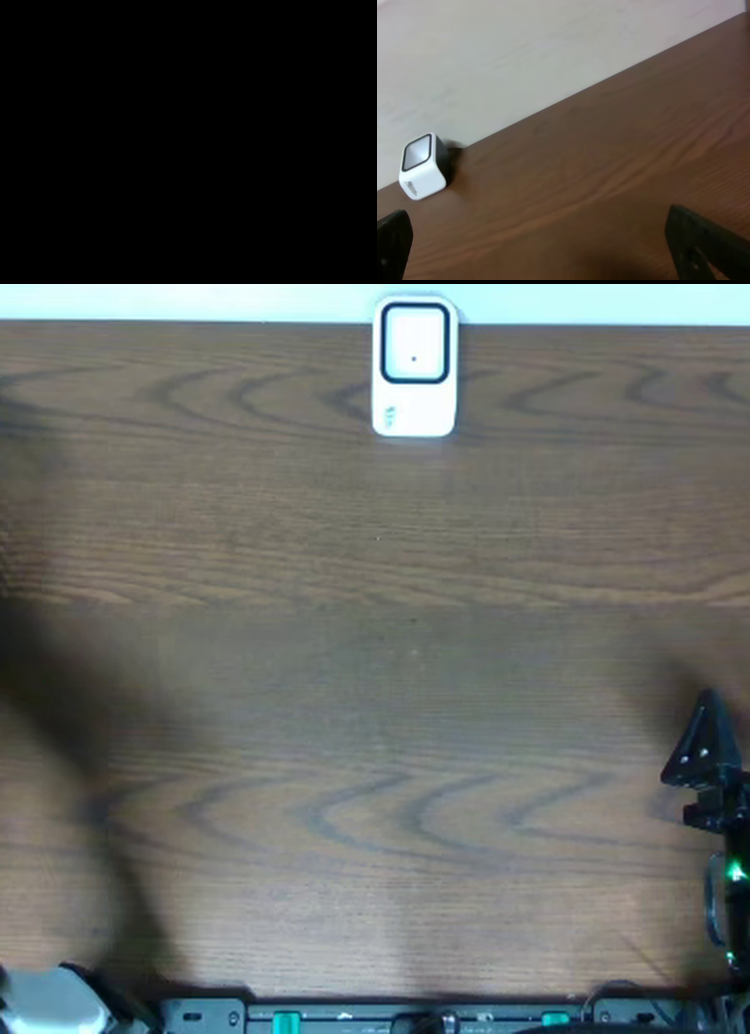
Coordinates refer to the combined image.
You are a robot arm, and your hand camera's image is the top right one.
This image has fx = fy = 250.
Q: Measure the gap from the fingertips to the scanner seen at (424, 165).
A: about 17.6 inches
